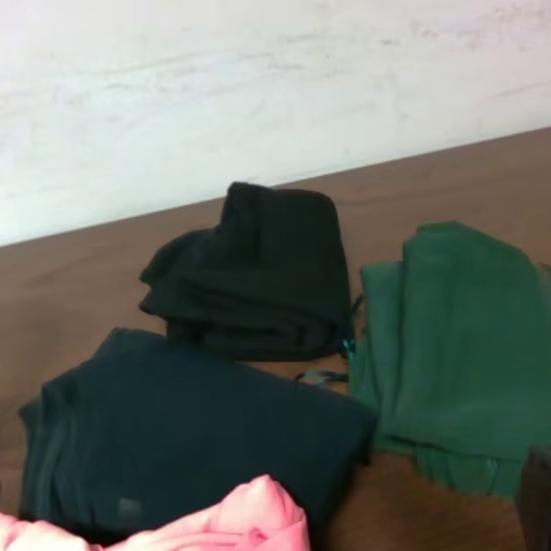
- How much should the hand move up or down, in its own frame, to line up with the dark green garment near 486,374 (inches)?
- For the arm to point straight at the dark green garment near 486,374, its up/down shift in gripper coordinates is 3.0 in down.
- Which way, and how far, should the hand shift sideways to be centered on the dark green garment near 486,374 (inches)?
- For the dark green garment near 486,374: 4.5 in to the right.
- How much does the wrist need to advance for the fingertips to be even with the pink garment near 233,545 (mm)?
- 75 mm more.
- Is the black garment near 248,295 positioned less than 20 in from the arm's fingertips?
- Yes
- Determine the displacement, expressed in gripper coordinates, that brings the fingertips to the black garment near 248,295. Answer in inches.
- The TCP reaches the black garment near 248,295 after a tool-frame translation of 0.3 in to the left, 2.9 in down and 9.4 in forward.
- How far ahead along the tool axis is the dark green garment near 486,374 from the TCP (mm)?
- Approximately 151 mm.
